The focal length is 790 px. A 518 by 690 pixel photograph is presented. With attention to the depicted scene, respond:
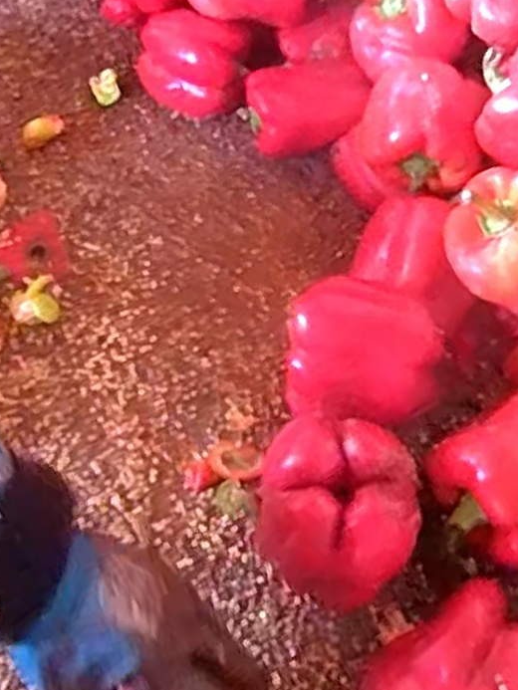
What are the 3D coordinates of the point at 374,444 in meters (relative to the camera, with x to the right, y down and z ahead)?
(0.072, 0.061, 0.493)

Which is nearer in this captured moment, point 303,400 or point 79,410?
point 303,400

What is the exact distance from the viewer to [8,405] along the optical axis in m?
0.60

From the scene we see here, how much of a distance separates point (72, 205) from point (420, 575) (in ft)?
1.35

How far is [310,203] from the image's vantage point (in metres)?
0.69

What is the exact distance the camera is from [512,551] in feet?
1.68

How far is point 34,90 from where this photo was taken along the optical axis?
0.73 m

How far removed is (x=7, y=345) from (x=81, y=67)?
299mm

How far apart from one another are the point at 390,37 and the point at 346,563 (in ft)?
1.31

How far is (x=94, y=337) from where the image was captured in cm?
63.2

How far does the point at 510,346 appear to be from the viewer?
0.63m

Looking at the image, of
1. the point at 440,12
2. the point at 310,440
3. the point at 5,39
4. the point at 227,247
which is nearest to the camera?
the point at 310,440

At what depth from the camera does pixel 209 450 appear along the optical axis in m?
0.60

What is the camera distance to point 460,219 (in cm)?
57.4

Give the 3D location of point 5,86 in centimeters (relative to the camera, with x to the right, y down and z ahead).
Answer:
(-24.0, -24.6, 73.7)

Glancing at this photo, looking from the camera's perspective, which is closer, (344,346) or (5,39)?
(344,346)

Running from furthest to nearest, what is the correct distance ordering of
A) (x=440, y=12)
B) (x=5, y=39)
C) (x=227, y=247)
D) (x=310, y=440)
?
(x=5, y=39) → (x=227, y=247) → (x=440, y=12) → (x=310, y=440)

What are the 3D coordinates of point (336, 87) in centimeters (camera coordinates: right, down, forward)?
(6.4, -21.3, 63.0)

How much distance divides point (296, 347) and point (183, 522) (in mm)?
148

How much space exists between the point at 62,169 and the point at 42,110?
7.3cm

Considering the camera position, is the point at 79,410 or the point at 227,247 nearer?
the point at 79,410

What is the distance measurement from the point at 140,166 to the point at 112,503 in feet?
0.99

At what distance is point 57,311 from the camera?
637 millimetres
